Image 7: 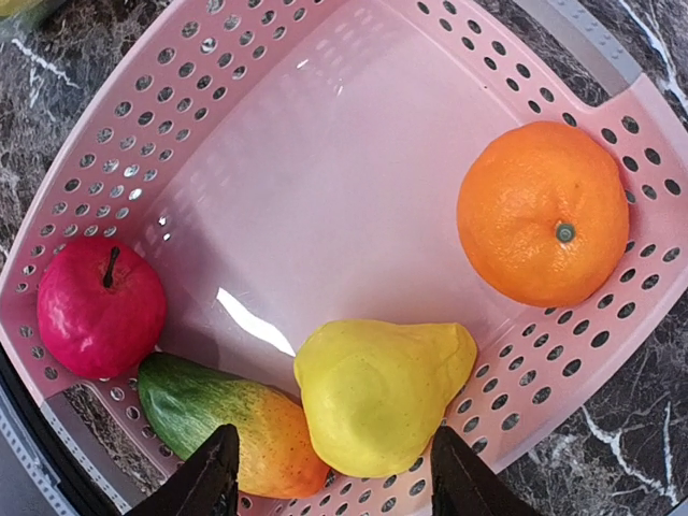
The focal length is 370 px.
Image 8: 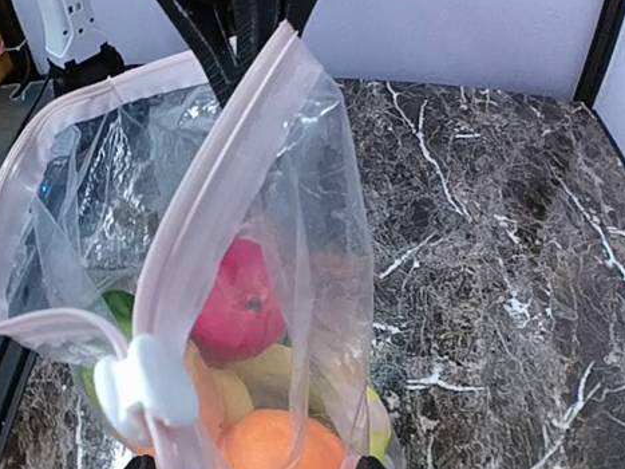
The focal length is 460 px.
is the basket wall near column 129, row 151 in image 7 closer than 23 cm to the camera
yes
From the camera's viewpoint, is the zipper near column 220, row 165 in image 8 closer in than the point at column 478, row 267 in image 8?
yes
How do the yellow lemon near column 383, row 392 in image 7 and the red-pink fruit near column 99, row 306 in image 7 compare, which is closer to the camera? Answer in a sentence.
It's the yellow lemon.
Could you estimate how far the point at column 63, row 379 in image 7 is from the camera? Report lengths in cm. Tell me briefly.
Roughly 15.8 cm.
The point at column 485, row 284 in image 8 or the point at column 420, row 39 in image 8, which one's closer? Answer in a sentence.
The point at column 485, row 284 in image 8 is nearer.
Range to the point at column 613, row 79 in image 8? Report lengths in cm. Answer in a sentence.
It's roughly 62.3 cm from the lens.
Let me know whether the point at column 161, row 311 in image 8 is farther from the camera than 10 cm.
no
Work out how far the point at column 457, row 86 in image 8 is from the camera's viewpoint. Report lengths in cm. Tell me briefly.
67.5 cm or so.
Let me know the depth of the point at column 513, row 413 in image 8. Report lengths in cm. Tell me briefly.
34.9 cm or so.
